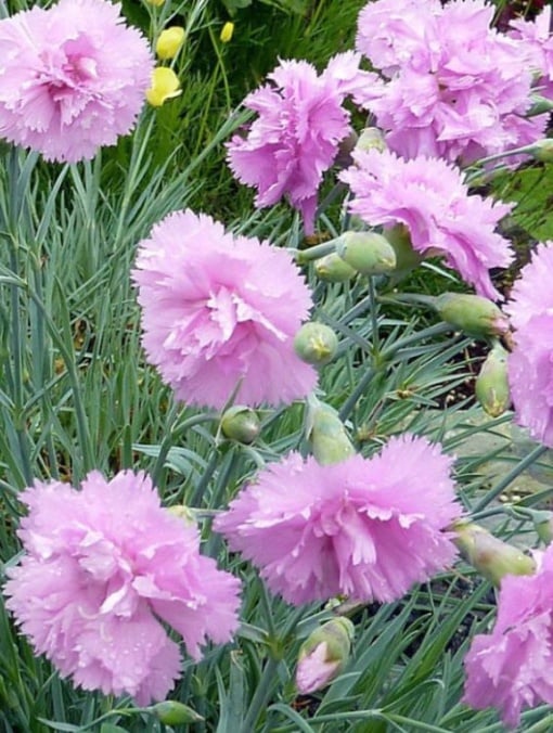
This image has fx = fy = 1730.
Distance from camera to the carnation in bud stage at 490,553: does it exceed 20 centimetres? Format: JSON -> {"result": true}
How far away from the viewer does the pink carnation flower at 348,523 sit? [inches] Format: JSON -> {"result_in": 12.2}
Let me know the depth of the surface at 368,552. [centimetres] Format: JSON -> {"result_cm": 30.8}
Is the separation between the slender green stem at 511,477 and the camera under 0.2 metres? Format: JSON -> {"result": false}
